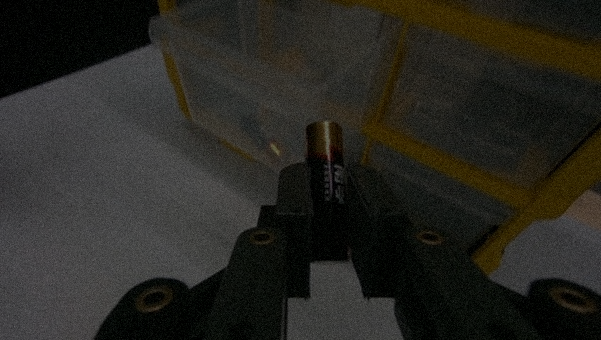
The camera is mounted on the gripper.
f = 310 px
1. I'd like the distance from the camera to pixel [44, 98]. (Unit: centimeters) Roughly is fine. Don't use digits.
forty-four centimetres
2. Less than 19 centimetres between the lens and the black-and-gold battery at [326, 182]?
yep
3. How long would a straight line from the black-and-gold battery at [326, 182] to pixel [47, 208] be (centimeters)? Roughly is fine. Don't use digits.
thirty-five centimetres
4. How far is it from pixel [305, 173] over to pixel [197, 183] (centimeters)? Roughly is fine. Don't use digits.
twenty-eight centimetres
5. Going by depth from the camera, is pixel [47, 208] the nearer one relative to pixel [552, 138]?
nope
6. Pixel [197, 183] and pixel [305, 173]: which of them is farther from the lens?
pixel [197, 183]
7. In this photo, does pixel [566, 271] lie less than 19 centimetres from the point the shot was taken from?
nope
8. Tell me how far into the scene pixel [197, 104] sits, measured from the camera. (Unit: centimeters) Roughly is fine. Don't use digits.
twenty-two centimetres
